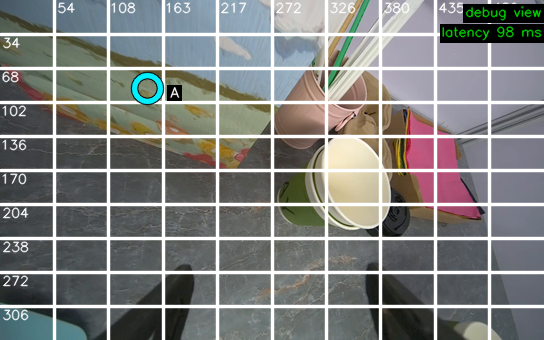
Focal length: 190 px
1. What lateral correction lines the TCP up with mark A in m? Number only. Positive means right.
-0.09
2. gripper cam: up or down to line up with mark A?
up
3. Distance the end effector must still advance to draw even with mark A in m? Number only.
0.09
